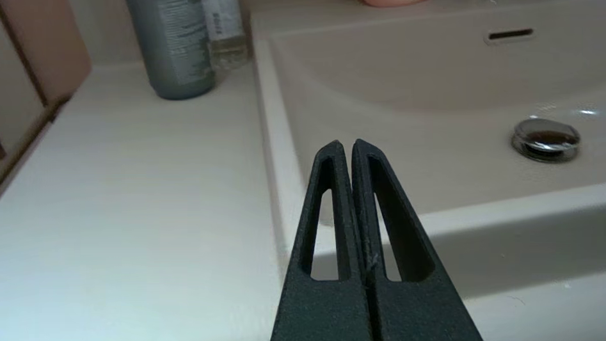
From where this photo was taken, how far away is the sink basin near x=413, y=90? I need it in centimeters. About 51.3cm
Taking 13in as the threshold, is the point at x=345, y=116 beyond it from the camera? Yep
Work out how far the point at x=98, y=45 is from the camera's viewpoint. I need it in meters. About 0.563m
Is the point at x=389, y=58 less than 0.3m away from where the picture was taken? Nope
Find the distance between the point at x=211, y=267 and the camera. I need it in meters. About 0.278m
